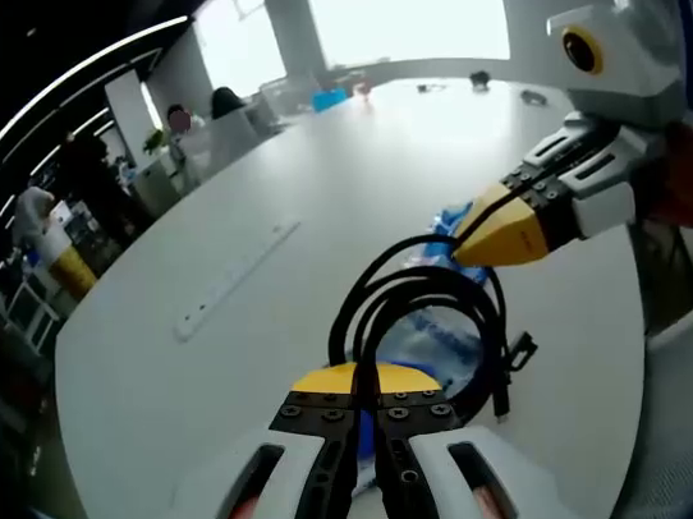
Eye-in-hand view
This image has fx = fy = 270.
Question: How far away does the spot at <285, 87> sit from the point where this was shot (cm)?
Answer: 155.6 cm.

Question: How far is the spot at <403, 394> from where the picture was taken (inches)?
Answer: 3.2 in.

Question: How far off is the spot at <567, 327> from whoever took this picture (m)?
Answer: 0.221 m.

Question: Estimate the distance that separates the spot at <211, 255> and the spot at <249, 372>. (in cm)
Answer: 29.7 cm.

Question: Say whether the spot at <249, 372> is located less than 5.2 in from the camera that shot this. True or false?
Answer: False.

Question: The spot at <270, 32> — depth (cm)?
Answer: 221.1 cm.

